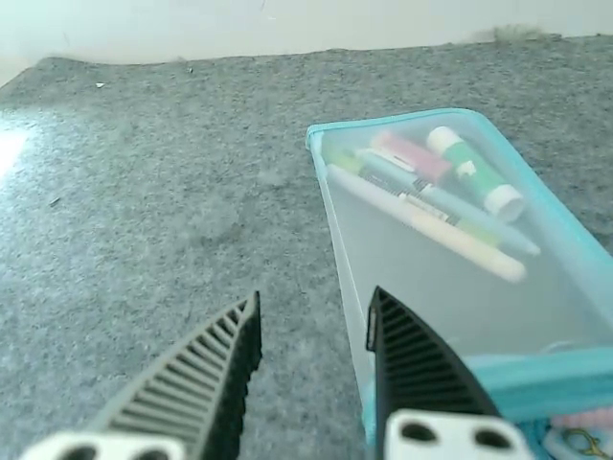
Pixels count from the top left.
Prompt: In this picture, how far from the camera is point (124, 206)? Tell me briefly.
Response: Point (124, 206) sits 31.3 cm from the camera.

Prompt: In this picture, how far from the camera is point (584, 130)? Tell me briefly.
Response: Point (584, 130) sits 29.3 cm from the camera.

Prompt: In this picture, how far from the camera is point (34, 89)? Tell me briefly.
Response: Point (34, 89) sits 46.9 cm from the camera.

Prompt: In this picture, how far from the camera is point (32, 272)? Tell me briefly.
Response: Point (32, 272) sits 28.2 cm from the camera.

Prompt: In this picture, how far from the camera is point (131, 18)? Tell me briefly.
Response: Point (131, 18) sits 44.0 cm from the camera.

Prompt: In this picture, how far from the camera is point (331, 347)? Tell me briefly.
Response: Point (331, 347) sits 21.5 cm from the camera.

